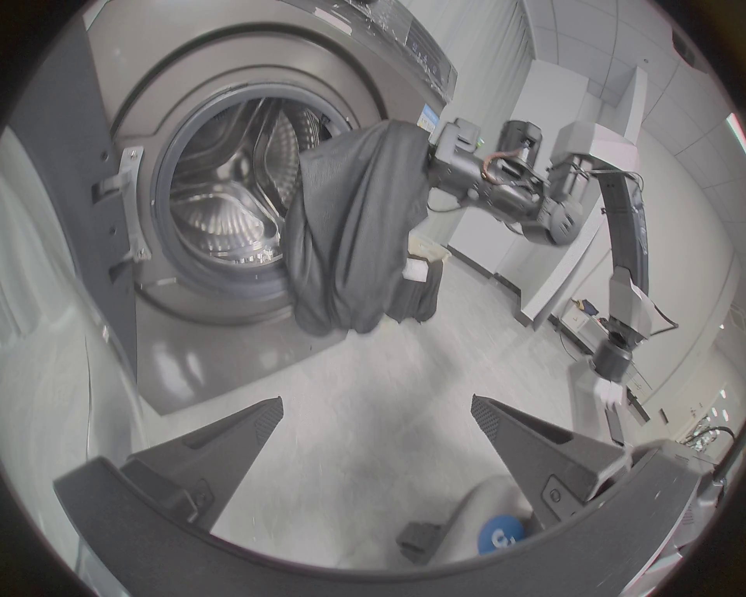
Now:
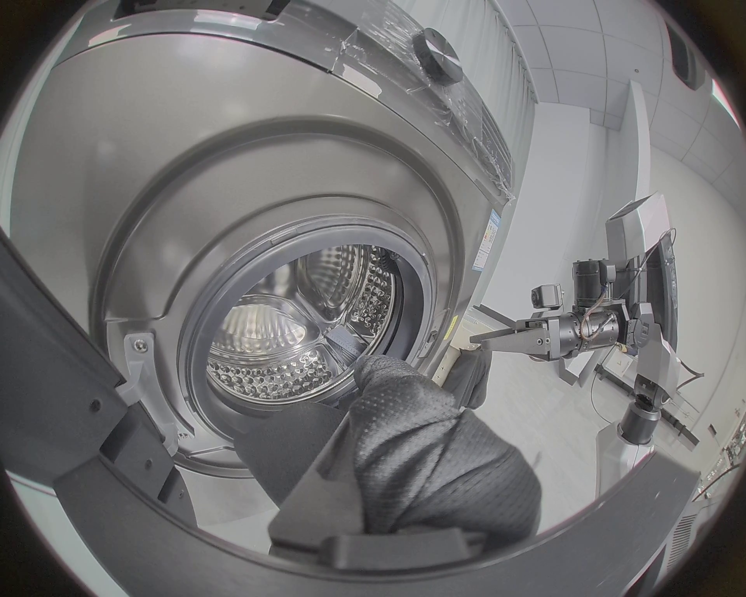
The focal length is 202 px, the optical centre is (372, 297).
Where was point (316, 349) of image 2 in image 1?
[273, 248]
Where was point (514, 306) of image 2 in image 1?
[480, 248]
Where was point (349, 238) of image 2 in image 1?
[285, 93]
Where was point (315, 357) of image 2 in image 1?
[271, 252]
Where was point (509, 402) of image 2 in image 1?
[461, 325]
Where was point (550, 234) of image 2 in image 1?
hidden
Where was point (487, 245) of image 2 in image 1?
hidden
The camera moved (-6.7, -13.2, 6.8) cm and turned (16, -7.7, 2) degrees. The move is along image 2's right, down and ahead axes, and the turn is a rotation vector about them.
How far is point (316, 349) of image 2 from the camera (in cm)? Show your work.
Match in image 1: (273, 248)
Lens distortion: too large to triangulate
Depth by eye ≈ 56.8 cm
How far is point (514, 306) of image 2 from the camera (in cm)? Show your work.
Match in image 1: (480, 248)
Lens distortion: too large to triangulate
Depth by eye ≈ 205.7 cm
